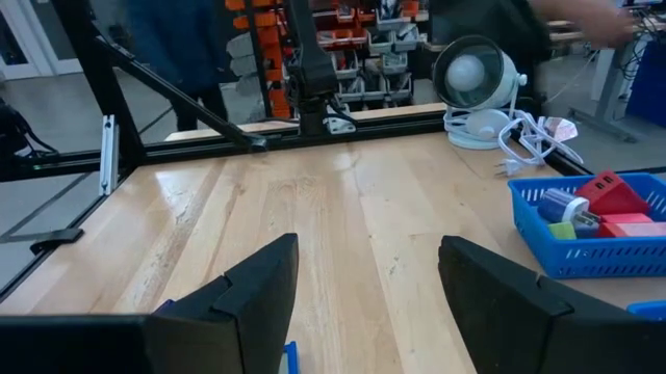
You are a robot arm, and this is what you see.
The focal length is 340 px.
Question: What vertical jog, in the tool frame, puts the fingertips in line with the blue case near (599,258), in inches? Answer in JSON. Positive means up.
Answer: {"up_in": -4.4}

Question: From the tips of the fingers, how far forward along the approach axis is the blue case near (599,258), in inches? Answer in JSON.
Answer: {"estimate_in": 6.5}

Question: Is the blue case near (599,258) on the gripper's right or left side? Answer in JSON.
Answer: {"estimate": "right"}

